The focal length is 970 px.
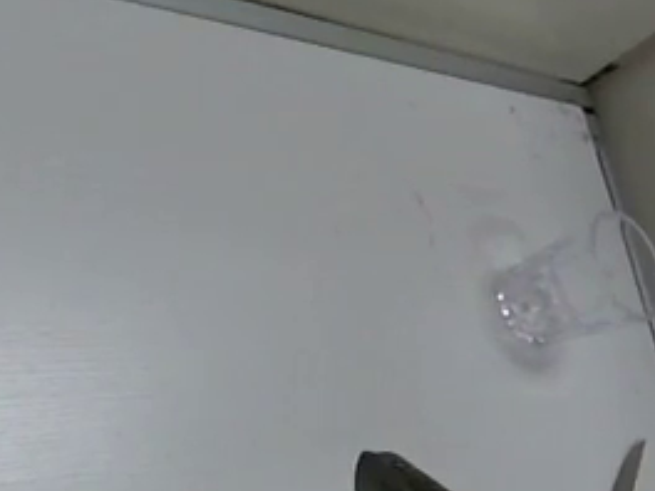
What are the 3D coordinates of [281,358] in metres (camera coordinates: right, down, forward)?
(-0.028, 0.068, 0.585)

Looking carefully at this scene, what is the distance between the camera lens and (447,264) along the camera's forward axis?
2.393 feet

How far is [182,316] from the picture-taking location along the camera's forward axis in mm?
547

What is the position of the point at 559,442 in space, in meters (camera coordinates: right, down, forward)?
(0.170, 0.147, 0.738)

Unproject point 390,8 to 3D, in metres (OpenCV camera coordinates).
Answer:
(0.045, -0.179, 0.784)

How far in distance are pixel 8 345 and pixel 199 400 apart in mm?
115

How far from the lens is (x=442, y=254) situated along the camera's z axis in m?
0.731

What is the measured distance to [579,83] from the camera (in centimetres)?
100.9

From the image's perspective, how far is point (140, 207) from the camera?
22.02 inches

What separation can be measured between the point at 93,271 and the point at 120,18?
178 mm

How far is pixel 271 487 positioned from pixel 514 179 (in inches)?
15.41

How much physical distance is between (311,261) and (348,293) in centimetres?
3.4

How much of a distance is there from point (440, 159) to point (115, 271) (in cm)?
32.7

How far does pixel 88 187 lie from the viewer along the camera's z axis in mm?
540

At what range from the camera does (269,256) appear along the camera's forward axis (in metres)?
0.611

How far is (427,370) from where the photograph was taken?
669 millimetres

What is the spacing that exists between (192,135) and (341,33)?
0.624 ft

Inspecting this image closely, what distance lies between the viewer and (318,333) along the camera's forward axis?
2.013ft
